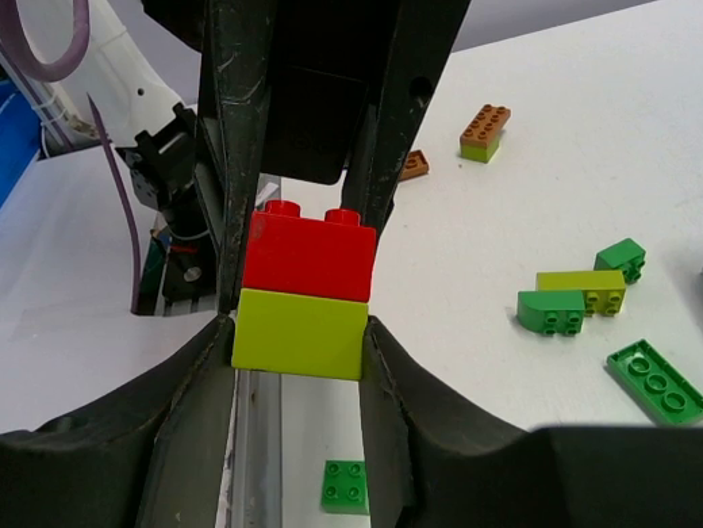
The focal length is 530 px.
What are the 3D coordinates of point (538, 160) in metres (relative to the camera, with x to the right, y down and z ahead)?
(0.199, -0.110, 0.575)

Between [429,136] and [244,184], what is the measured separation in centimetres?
51.7

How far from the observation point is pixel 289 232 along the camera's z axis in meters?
0.129

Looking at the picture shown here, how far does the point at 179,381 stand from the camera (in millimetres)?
93

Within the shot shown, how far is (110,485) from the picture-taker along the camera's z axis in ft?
0.177

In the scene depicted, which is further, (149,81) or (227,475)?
(149,81)

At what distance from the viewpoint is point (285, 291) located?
12.7cm

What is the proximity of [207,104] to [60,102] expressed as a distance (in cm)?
72.8

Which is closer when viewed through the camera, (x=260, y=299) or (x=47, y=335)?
(x=260, y=299)

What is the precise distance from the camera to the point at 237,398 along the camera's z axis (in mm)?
453

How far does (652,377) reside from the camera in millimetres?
388

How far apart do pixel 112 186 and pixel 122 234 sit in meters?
0.115

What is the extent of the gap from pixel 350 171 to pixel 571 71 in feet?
1.910

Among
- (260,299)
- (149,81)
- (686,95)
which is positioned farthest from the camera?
(686,95)

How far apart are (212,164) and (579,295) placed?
1.053ft

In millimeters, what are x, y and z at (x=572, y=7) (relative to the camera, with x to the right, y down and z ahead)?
(318, -369, 777)

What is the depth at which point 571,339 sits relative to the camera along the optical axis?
430 mm

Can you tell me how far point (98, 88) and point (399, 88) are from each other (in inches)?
14.88

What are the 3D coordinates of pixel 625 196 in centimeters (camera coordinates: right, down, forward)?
(26.1, -6.4, 51.7)

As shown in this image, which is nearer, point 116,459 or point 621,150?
point 116,459

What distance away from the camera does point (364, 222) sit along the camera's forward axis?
16.9 centimetres

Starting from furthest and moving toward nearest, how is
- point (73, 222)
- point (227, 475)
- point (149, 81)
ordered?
point (73, 222) → point (149, 81) → point (227, 475)

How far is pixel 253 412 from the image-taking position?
44.1cm
